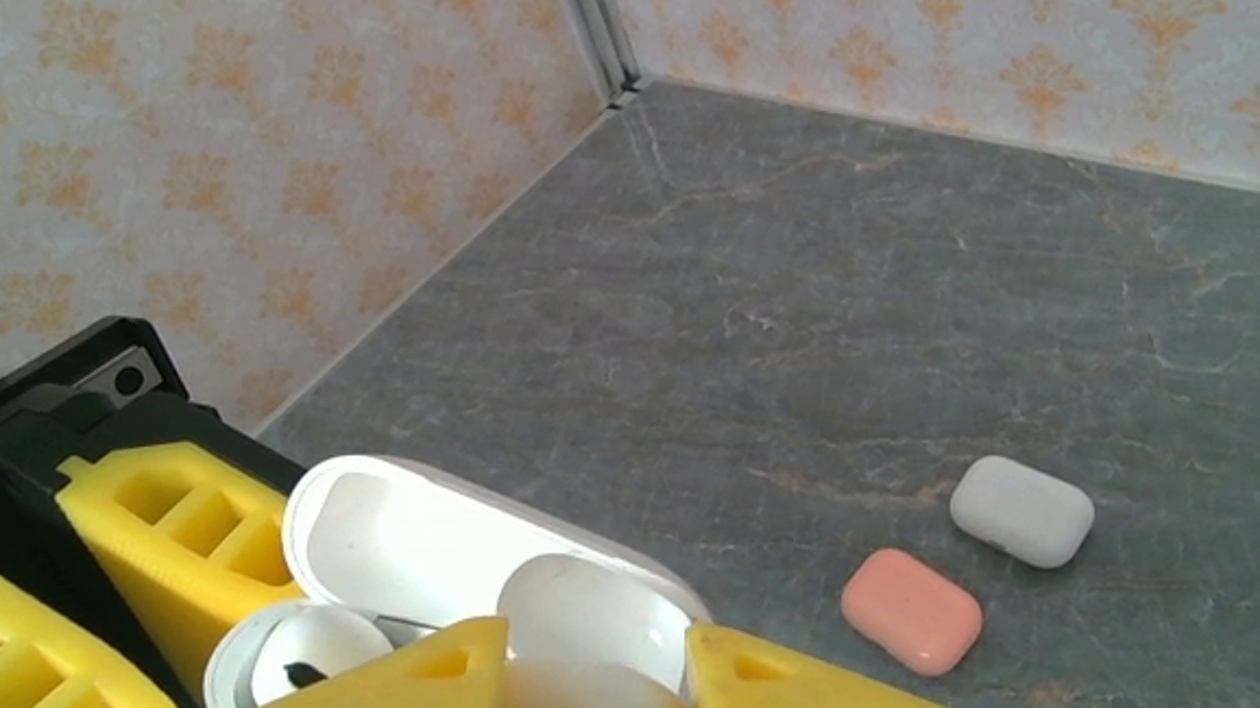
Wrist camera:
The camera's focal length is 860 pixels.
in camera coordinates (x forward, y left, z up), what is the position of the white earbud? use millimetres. 86, 2, -35
